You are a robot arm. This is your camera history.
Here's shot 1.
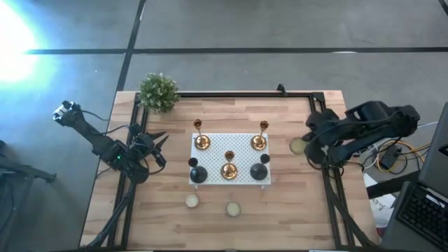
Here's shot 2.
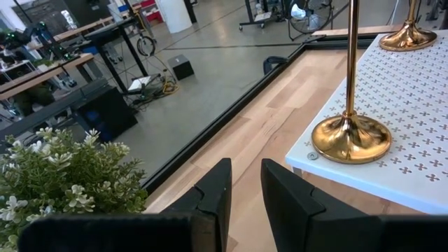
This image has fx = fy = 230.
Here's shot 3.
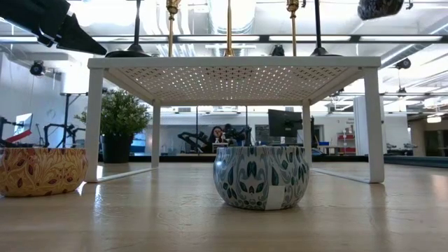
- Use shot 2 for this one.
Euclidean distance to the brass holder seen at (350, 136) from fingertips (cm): 13.8
